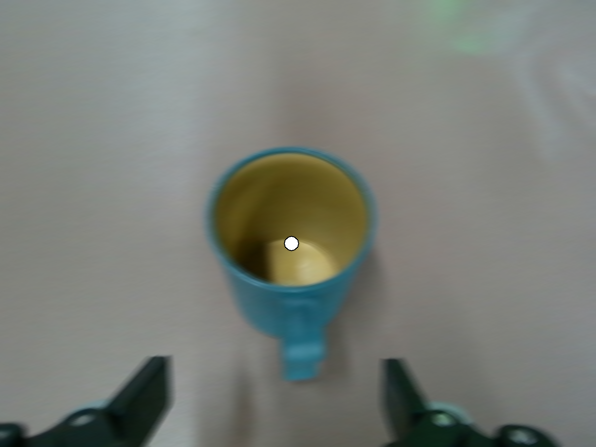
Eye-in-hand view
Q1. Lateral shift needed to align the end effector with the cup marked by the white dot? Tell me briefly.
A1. Best guess: 0.3 cm right.

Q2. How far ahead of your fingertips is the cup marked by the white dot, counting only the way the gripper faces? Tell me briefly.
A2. 10.2 cm from the fingertips.

